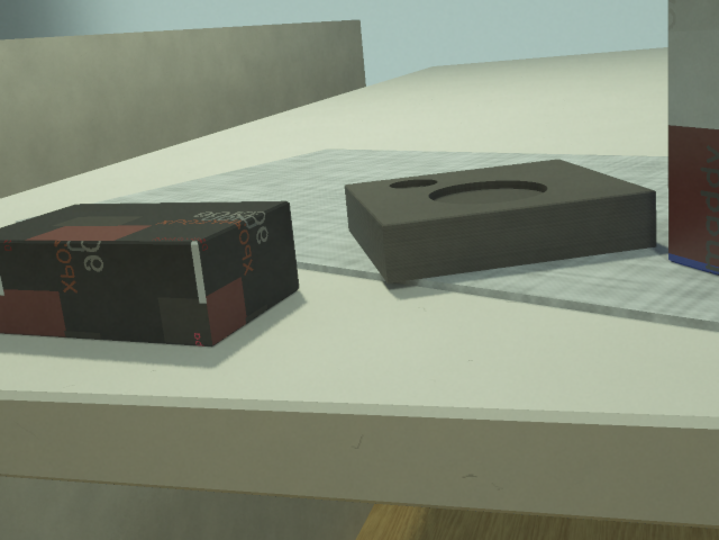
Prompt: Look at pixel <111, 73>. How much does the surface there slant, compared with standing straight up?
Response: 0°

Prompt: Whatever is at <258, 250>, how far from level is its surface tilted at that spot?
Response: 90°

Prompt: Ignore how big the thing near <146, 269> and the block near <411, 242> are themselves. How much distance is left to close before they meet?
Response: 3 cm

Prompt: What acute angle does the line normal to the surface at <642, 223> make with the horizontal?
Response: 0°

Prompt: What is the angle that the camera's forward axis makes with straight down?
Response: 75°

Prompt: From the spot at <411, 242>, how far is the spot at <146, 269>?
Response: 9 cm

